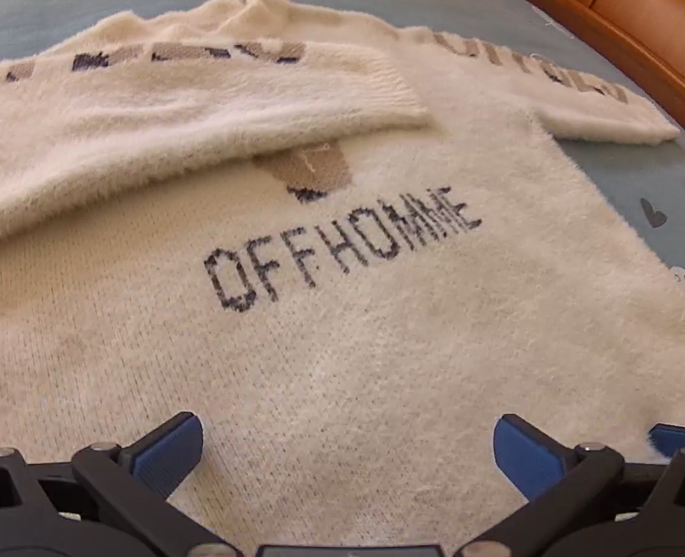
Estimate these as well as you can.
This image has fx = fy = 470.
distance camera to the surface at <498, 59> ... 45.8 cm.
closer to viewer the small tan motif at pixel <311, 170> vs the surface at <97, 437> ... The surface at <97, 437>.
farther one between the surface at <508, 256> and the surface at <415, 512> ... The surface at <508, 256>.
